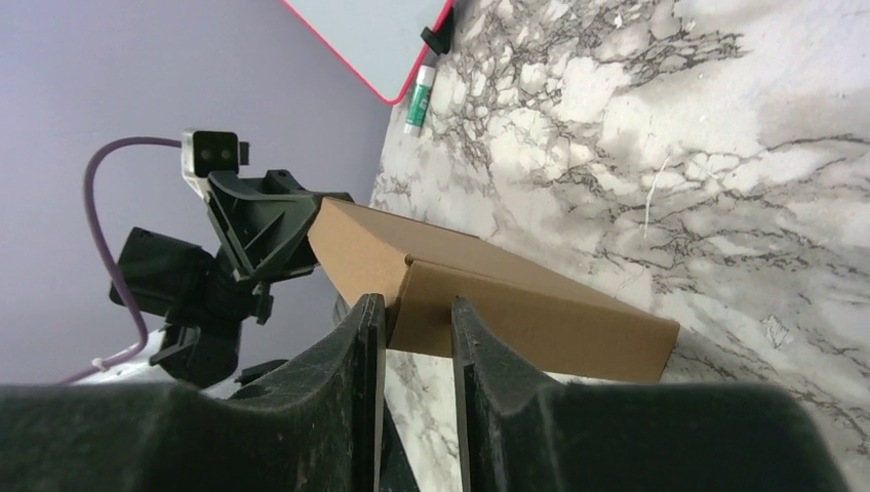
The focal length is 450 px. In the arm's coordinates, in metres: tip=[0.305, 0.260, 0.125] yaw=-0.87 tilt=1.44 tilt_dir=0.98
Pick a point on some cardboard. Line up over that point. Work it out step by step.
Cardboard: at (578, 332)
Where the gripper would land: (513, 315)
Error right in the image ≈ 0.001 m
Error up in the image ≈ -0.003 m
Image right, in the arm's axes = (cos(yaw), sin(yaw)) = (cos(-0.87), sin(-0.87)) = (0.645, -0.764)
Image up, in the arm's axes = (-sin(yaw), cos(yaw)) = (0.764, 0.645)
Move = error right × image right + error up × image up = 0.001 × (0.645, -0.764) + (-0.003) × (0.764, 0.645) = (-0.002, -0.003) m
Target = tip + move = (0.305, 0.260) + (-0.002, -0.003) = (0.303, 0.257) m
Distance to move = √((-0.002)² + (-0.003)²) = 0.004 m
Lined up already (within 0.02 m)? 0.004 < 0.02, so yes
